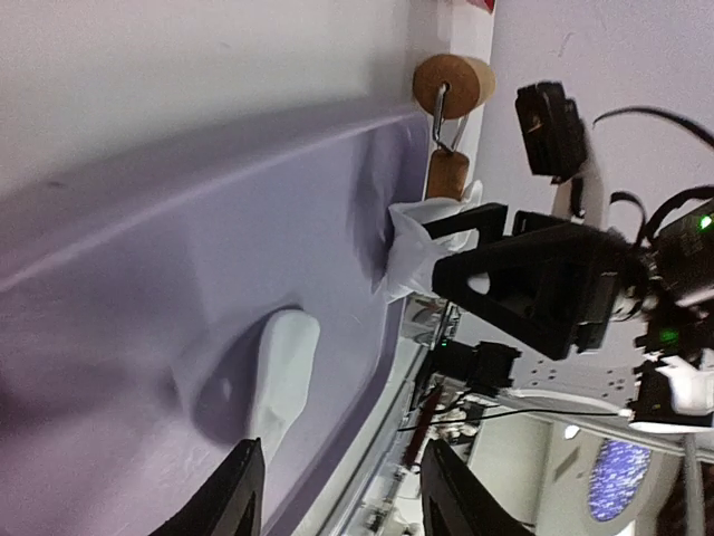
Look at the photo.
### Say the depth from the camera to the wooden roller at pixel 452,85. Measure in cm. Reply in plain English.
Estimated at 19.7 centimeters.

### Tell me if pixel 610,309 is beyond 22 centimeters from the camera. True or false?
false

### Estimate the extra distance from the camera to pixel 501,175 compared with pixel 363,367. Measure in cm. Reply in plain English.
It's 32.3 centimeters farther away.

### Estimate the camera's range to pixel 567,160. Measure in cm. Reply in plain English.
Close to 17.9 centimeters.

